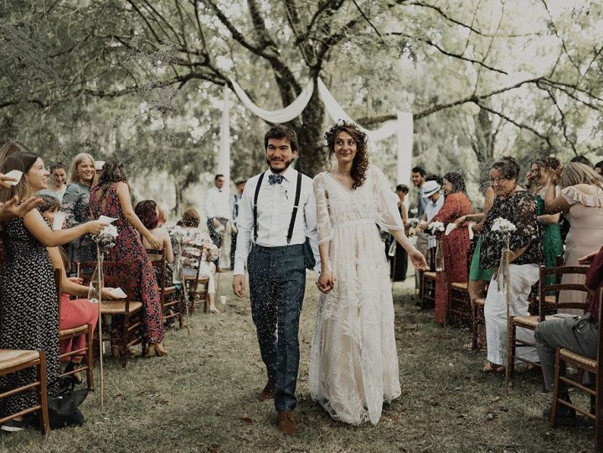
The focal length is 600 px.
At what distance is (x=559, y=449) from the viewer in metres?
3.91

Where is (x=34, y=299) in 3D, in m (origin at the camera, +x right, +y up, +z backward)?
(-1.90, -0.52, -4.24)

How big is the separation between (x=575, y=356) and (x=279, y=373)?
2.03 meters

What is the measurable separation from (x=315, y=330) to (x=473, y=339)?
2690 millimetres

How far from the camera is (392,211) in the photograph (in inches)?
183

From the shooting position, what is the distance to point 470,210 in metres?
7.92

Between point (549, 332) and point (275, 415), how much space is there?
2117mm

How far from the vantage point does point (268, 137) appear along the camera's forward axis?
14.6 feet

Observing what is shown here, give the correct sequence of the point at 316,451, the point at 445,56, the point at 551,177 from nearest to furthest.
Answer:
the point at 316,451
the point at 551,177
the point at 445,56

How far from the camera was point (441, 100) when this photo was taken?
1600 centimetres

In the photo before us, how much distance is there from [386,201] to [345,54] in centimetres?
822

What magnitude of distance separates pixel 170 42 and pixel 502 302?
8.43 m

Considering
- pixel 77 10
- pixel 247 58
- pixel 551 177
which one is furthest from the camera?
pixel 247 58

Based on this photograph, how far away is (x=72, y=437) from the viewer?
162 inches

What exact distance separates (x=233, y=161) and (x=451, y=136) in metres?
7.93

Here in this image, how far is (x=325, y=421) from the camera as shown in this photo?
440 centimetres

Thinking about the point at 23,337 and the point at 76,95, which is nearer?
the point at 23,337

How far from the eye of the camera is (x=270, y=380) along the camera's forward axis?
4.91 m

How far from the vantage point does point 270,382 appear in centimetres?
493

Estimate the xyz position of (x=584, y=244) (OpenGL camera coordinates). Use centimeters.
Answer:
(278, -18, -585)

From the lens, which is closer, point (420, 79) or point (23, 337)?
point (23, 337)

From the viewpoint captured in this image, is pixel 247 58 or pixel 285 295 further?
pixel 247 58

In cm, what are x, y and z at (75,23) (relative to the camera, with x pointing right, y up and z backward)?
(-437, 393, -1153)
